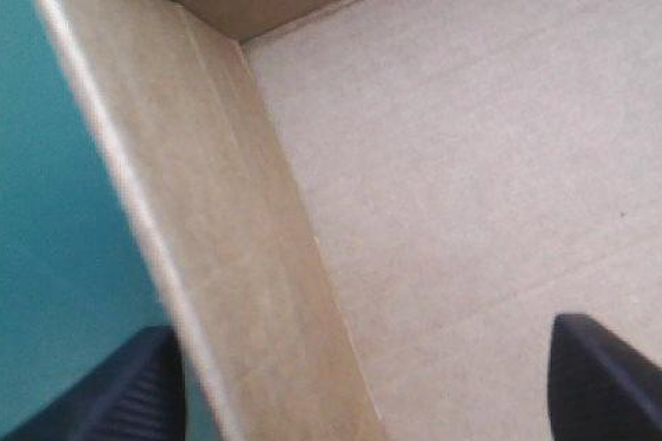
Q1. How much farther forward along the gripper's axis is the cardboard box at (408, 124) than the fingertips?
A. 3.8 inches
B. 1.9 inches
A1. A

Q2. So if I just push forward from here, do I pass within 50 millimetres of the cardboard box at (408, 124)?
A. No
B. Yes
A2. B

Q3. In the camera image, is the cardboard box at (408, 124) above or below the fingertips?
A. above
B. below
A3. A

